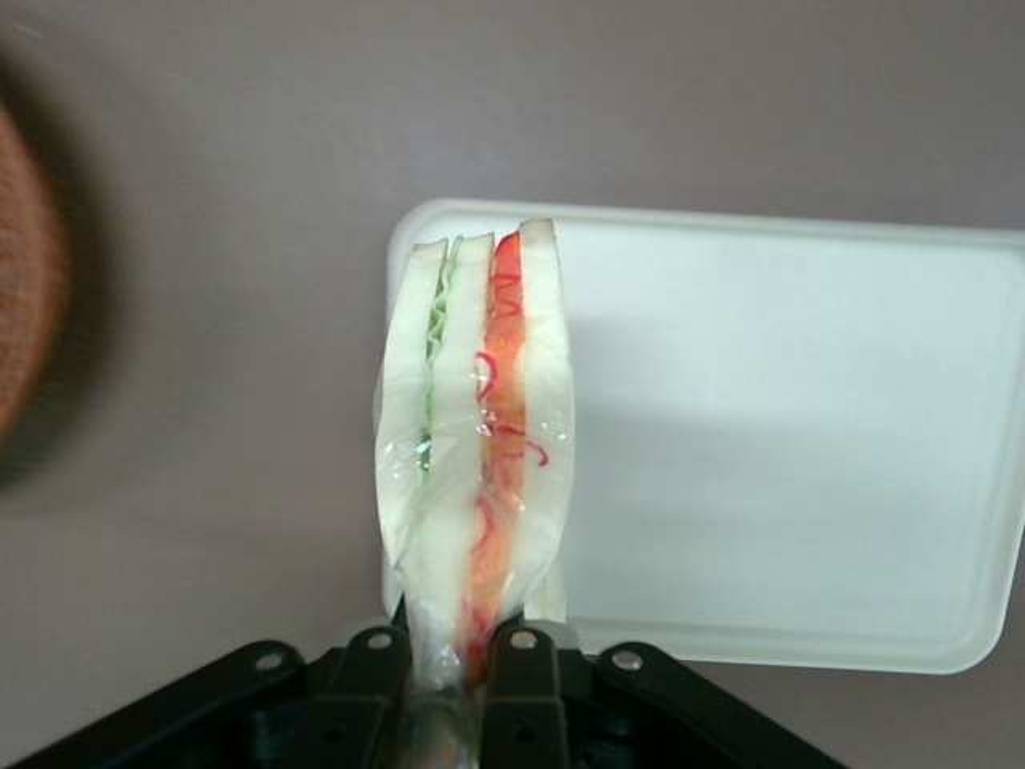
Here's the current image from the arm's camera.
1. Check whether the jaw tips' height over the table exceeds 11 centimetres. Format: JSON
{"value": true}
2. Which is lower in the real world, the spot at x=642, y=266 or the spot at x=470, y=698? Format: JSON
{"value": "spot at x=642, y=266"}
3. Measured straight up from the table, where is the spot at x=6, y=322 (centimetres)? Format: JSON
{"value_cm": 5.3}
